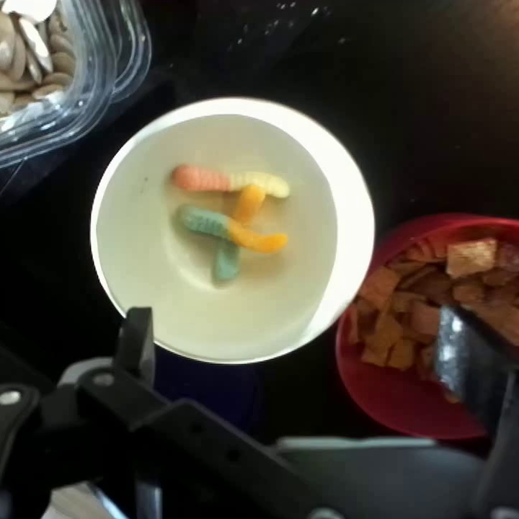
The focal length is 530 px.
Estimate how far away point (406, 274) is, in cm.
26.5
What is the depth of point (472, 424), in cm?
28.3
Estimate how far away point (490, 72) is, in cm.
24.3
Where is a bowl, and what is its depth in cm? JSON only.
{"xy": [238, 321], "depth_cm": 24.6}
